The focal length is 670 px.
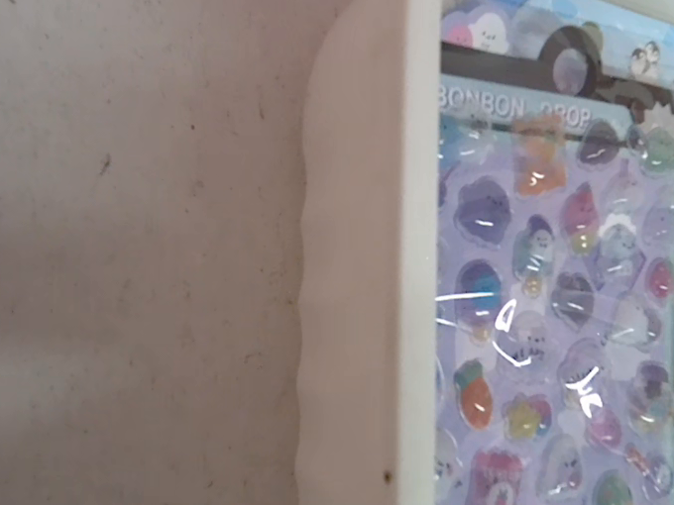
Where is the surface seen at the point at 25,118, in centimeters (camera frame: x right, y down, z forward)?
(-5.5, -2.3, 12.4)

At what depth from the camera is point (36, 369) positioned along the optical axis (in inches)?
4.89

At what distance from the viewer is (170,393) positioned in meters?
0.135

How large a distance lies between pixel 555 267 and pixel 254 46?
86 mm

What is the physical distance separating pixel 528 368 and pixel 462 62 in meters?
0.069

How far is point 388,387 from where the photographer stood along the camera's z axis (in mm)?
93

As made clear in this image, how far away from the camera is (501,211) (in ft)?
0.501

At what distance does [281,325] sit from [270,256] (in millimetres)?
14

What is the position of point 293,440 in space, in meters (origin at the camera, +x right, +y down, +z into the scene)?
(-0.008, 0.037, 0.145)

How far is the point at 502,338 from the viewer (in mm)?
153

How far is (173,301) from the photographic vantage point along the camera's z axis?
0.135 m

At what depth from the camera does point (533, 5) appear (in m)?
0.158

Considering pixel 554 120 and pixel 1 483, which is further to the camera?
pixel 554 120

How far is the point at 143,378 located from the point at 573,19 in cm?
12.8

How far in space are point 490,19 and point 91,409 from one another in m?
0.115

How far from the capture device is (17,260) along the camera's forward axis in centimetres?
12.3

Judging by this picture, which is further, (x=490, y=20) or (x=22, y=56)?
(x=490, y=20)

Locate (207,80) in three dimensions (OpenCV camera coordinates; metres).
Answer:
(-0.026, -0.033, 0.139)

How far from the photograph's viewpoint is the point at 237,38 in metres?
0.142

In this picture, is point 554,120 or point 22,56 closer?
point 22,56

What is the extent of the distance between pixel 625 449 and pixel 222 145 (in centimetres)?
12.7
